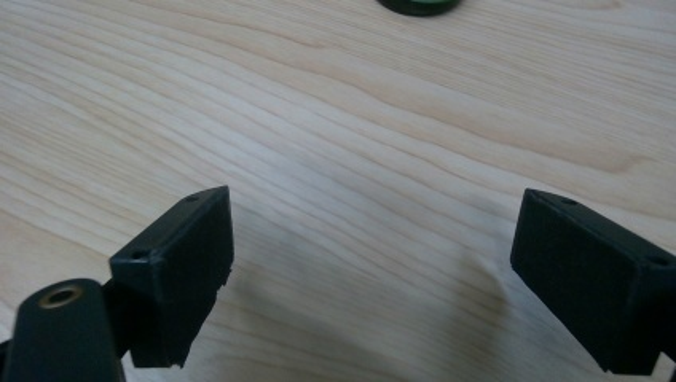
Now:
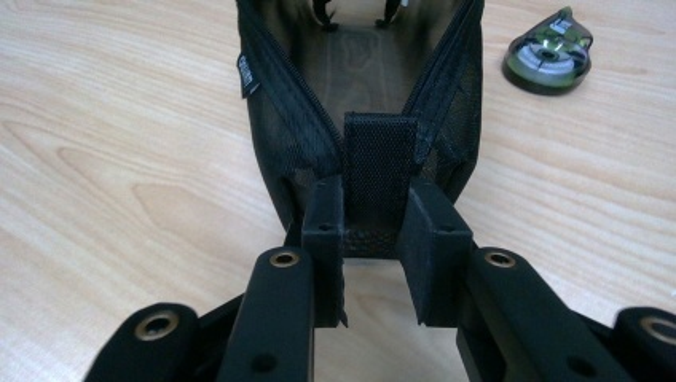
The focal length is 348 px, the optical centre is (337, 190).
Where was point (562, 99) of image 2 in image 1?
[436, 21]
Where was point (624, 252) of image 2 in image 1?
[451, 220]
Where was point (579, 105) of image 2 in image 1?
[456, 29]
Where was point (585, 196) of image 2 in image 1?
[426, 147]
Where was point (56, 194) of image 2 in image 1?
out of view
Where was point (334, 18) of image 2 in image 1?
out of view
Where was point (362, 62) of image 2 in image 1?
out of view
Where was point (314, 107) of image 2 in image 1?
moved
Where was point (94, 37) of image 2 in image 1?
out of view
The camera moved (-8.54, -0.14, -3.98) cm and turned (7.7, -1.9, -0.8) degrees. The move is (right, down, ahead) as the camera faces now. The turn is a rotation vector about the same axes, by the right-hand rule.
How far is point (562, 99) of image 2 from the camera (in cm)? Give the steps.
Same point in image 1: (436, 21)
Lens distortion: small
With the camera's turn undone = (436, 21) rotated by (-7.7, 1.9, 0.8) degrees = (445, 76)
Shift in x = 445 - 562 = -117 px
Pixels from centre = 445 - 337 = 108 px
Depth = (focal length * move right - pixels from centre * move ahead) / shift = (348 * (-8.54) - 108 * (-3.98)) / (-117) = (-2971.92 - (-429.84)) / (-117) = -2542.08 / (-117) = 21.7 cm
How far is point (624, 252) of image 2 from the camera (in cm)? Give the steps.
Same point in image 1: (451, 220)
Lens distortion: small
With the camera's turn undone = (451, 220) rotated by (-7.7, 1.9, 0.8) degrees = (466, 270)
Shift in x = 466 - 624 = -158 px
Pixels from centre = 466 - 337 = 129 px
Depth = (focal length * move right - pixels from centre * move ahead) / shift = (348 * (-8.54) - 129 * (-3.98)) / (-158) = (-2971.92 - (-513.42)) / (-158) = -2458.5 / (-158) = 15.6 cm
